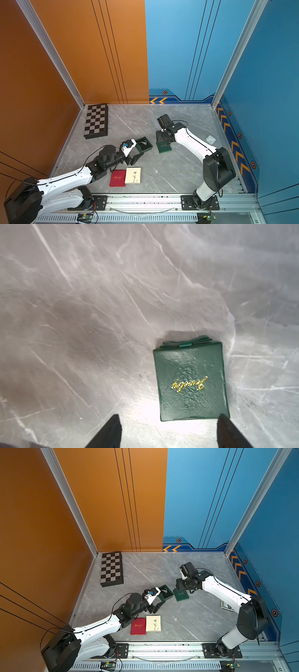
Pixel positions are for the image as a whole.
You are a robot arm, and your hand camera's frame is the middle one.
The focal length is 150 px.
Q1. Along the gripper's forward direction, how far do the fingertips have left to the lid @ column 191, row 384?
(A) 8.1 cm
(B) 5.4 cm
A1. A

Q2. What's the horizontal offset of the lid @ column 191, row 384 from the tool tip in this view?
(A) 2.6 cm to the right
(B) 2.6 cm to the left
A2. A

